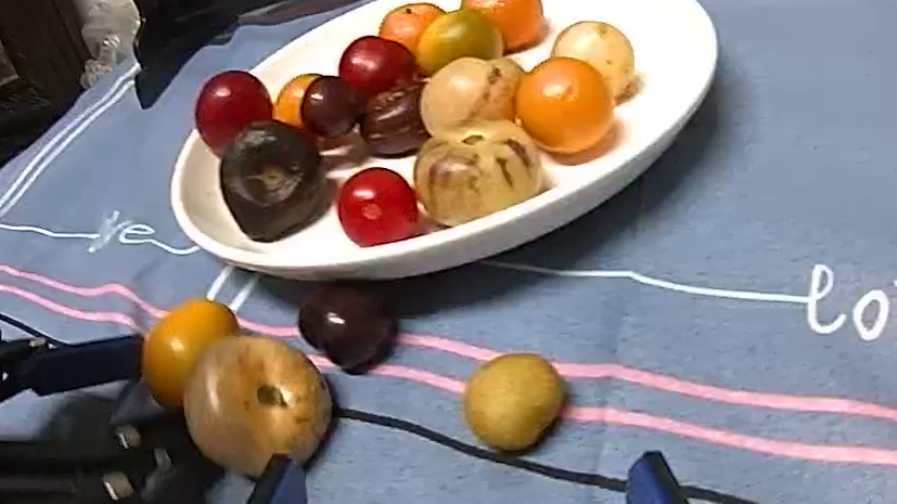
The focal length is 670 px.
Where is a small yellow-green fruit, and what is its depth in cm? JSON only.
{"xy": [513, 402], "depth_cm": 17.7}
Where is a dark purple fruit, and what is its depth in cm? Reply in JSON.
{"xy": [349, 326], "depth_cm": 21.3}
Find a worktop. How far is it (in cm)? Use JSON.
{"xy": [858, 133], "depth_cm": 22.5}
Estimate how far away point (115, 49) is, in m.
1.320
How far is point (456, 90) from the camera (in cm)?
25.2
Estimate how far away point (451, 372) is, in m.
0.212
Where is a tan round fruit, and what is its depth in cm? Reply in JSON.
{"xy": [255, 405], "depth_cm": 19.2}
